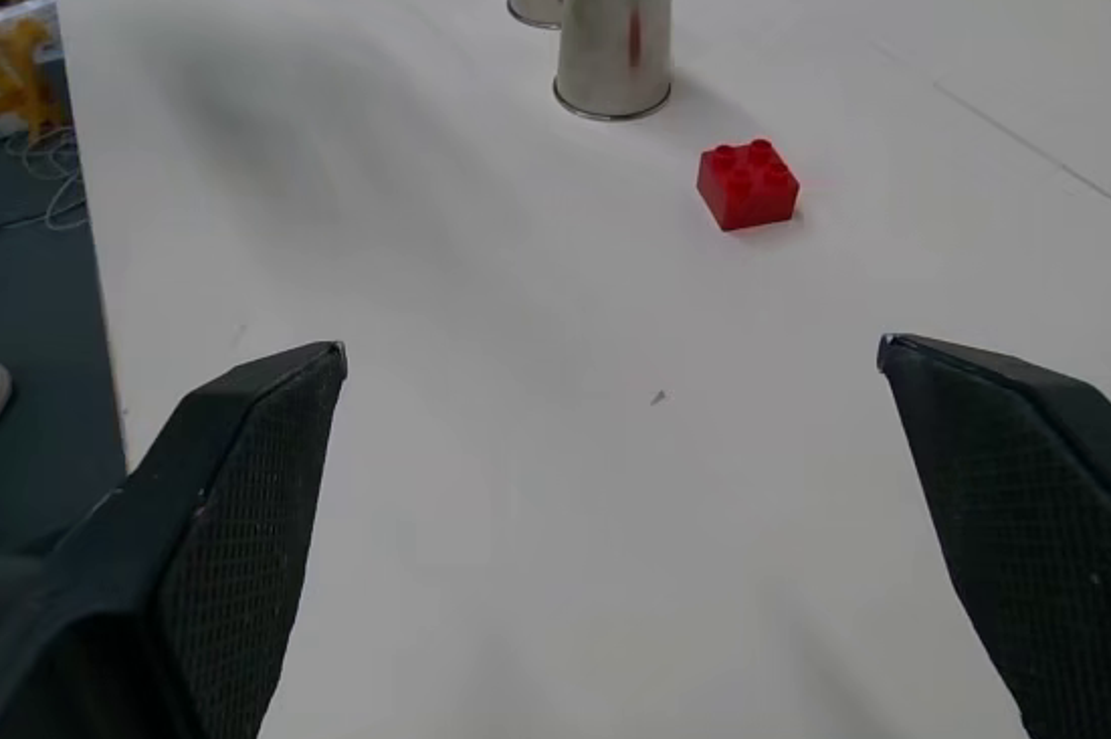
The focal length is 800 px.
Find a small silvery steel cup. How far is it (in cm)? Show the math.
Pixel: (615, 41)
Edge pixels: (563, 8), (670, 19)
Apparent span = sqrt((670 - 563)^2 + (19 - 8)^2) = 108 px
True span ≈ 4.8 cm
Depth = focal length * true span / apparent span = 800 * 4.8 / 108 = 35.6 cm
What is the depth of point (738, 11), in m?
0.436
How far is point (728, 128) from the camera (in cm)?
36.4
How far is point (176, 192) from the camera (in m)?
0.350
